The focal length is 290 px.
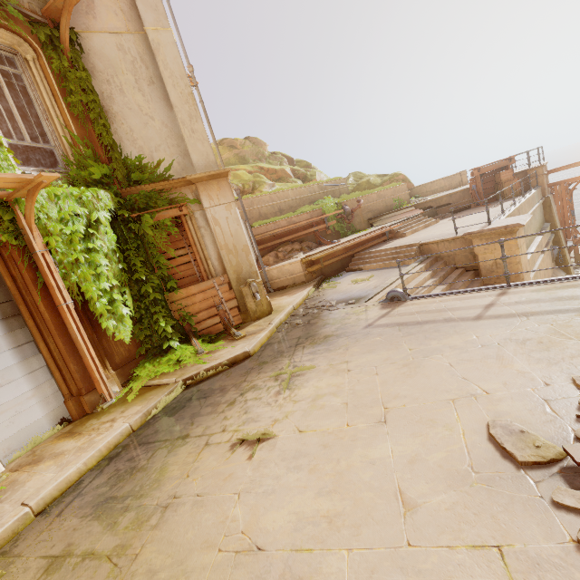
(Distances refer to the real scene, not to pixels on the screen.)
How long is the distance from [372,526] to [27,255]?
7.01 meters

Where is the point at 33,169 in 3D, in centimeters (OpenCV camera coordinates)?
(-551, -257, 622)

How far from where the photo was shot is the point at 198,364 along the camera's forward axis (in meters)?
6.71

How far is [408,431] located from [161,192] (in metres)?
7.93

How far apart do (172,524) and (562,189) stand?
23.0 metres

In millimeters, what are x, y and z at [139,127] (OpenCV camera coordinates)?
(-4053, -4369, 7789)

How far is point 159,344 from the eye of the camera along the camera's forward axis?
7586 mm

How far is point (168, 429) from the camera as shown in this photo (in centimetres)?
475

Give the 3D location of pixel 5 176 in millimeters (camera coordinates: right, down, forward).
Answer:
(-4409, -1765, 4500)

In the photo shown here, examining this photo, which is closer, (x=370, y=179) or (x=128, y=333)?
(x=128, y=333)

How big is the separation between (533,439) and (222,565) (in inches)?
114

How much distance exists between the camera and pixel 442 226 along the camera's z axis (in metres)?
13.7

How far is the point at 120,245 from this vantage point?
23.6 feet

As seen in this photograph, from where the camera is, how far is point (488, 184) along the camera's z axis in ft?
55.2

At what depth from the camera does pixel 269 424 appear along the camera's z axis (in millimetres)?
4039

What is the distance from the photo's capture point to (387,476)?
108 inches

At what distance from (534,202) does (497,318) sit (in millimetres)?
14105

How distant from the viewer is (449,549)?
6.70 ft

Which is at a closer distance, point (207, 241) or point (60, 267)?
point (60, 267)

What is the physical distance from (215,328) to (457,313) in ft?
20.7

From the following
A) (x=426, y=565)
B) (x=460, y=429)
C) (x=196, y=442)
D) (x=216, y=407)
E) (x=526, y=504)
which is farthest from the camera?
(x=216, y=407)

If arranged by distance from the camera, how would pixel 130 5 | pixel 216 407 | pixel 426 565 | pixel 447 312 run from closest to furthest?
pixel 426 565 → pixel 216 407 → pixel 447 312 → pixel 130 5

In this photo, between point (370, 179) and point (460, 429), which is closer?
point (460, 429)
